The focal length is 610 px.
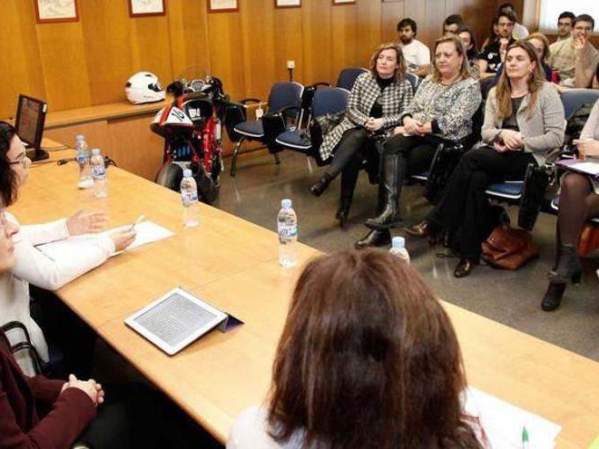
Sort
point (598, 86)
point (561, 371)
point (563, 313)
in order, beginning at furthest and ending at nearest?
point (598, 86) > point (563, 313) > point (561, 371)

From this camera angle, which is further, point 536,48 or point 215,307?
point 536,48

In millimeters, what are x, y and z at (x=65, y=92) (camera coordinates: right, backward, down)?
(-2054, -5287, -1157)

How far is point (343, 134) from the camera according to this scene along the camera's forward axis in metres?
4.41

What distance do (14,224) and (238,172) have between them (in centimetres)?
424

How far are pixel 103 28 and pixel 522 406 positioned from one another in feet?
16.6

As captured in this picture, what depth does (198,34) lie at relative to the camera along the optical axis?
5.92 metres

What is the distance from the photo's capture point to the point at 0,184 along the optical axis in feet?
7.26

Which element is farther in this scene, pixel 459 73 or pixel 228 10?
pixel 228 10

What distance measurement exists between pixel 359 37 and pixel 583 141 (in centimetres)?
451

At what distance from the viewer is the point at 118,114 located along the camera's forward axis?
5.14 m

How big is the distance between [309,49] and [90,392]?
233 inches

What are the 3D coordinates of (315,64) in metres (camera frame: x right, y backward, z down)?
(0.18, -7.00, -1.83)

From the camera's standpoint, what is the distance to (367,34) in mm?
7496

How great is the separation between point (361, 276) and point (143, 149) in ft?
15.8

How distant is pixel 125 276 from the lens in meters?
2.07

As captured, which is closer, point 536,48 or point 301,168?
point 536,48

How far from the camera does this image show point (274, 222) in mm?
4438

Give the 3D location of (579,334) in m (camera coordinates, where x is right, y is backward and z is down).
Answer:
(1.33, -2.93, 0.52)

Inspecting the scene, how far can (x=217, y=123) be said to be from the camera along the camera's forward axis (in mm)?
4875

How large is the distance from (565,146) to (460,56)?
89cm

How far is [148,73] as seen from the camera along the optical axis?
5.48m

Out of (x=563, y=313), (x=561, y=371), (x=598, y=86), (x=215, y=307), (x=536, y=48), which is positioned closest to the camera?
(x=561, y=371)
